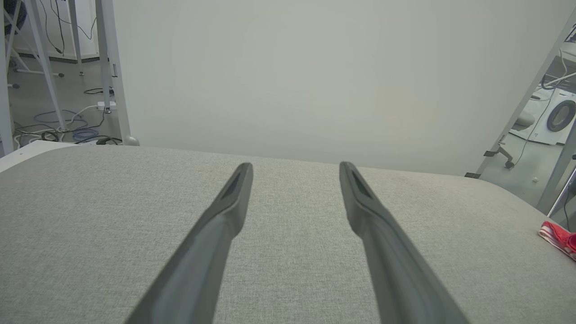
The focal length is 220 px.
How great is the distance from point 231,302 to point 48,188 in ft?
1.009

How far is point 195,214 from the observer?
284 mm

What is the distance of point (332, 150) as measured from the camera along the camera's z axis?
2.359ft

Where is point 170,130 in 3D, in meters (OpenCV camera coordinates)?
(-0.362, -0.075, 0.678)

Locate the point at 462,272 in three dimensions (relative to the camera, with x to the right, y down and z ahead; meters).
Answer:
(0.227, 0.153, 0.271)

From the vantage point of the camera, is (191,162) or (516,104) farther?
(516,104)

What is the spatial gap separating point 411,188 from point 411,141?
32.3 cm

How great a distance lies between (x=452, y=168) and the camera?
765 mm

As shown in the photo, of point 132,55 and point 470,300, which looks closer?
point 470,300

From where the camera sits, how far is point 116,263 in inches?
8.34

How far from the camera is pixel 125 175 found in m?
0.335

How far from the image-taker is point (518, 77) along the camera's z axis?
0.612 meters

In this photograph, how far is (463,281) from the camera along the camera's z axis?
0.259 m

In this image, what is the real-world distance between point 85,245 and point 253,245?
0.584 feet

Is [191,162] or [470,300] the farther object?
[191,162]

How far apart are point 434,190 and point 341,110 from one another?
0.323 m

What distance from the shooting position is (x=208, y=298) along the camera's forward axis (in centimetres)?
6.2

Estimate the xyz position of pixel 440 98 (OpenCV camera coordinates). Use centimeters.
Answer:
(45.9, -16.6, 64.3)

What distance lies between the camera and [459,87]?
2.061 ft

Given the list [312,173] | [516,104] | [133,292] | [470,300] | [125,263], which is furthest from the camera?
[516,104]

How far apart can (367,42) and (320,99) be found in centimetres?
18.8

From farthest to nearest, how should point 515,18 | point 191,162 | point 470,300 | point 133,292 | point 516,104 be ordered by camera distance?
point 516,104, point 515,18, point 191,162, point 470,300, point 133,292

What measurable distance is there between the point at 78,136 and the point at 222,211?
1469 millimetres
